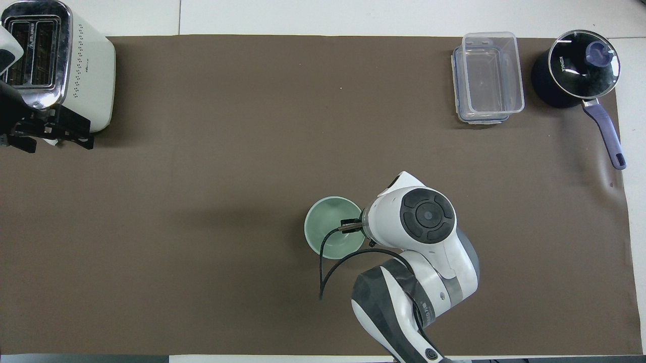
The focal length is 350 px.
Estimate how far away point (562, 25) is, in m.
0.912
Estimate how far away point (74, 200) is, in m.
0.852
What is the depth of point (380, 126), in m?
0.876
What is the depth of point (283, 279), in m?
0.836
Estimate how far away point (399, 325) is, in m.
0.421
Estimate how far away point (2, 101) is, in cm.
39.9
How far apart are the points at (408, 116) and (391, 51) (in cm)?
17.6
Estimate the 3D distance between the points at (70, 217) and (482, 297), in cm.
101.8
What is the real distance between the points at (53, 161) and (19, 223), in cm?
16.7
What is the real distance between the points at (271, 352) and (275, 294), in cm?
13.2
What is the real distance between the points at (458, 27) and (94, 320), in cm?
115.8
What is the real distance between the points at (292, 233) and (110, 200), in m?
0.456
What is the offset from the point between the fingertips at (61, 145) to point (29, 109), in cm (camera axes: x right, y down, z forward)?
3.5, -3.5, -9.9
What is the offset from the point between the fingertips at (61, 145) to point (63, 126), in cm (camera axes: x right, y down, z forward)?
6.8, -1.5, -8.7
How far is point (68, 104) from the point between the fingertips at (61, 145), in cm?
25.5
